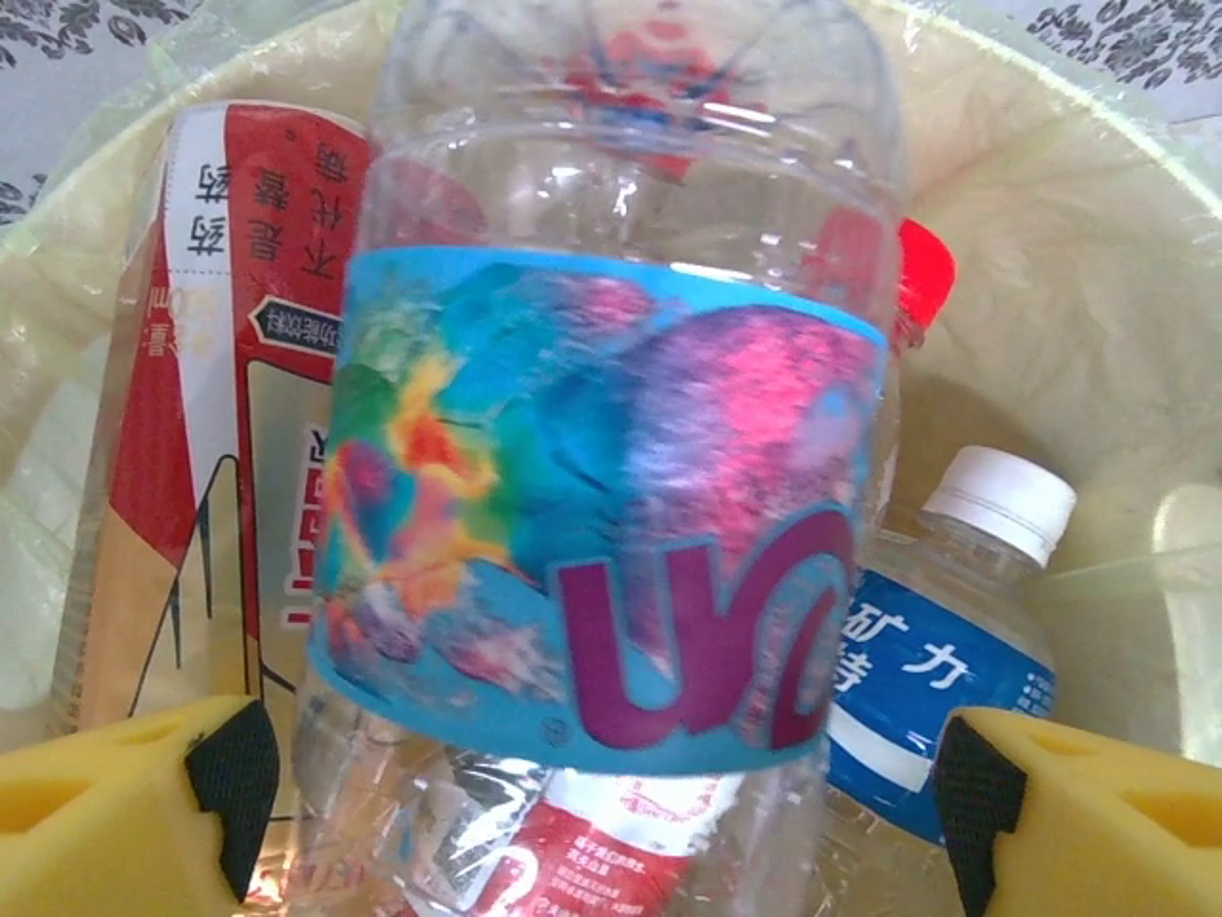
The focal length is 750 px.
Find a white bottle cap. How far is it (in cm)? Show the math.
Pixel: (995, 491)
Endpoints: (987, 532), (1021, 459)
Span in pixels = √((1021 − 987)² + (532 − 459)²) = 81 px
Actual span ≈ 1.9 cm
Depth = focal length × actual span / span in pixels = 750 × 1.9 / 81 = 17.6 cm
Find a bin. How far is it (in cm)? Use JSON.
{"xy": [1072, 354], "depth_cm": 16.3}
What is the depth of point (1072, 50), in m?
0.411
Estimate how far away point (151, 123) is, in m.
0.152
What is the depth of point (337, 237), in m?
0.130
